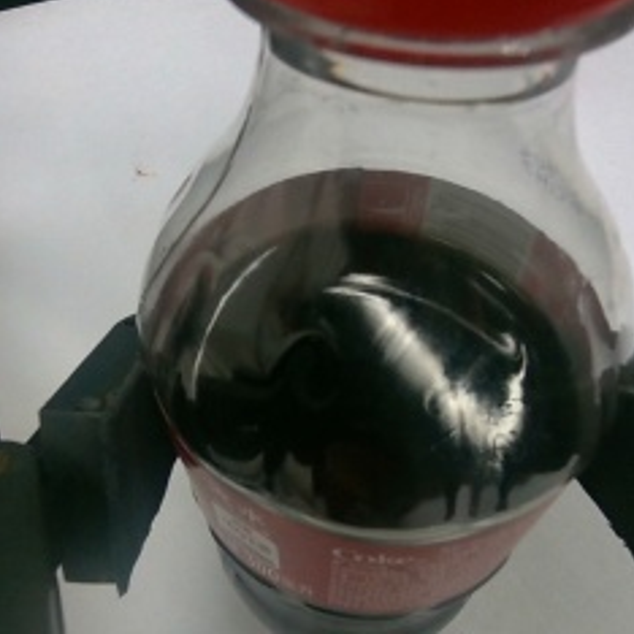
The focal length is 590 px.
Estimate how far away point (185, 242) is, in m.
0.076
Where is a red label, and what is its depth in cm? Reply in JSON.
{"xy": [348, 573], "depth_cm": 7.6}
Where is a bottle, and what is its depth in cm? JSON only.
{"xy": [386, 315], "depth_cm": 6.7}
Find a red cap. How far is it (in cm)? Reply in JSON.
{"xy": [432, 12], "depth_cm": 4.6}
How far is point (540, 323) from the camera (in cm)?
6.9
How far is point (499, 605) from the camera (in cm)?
16.0
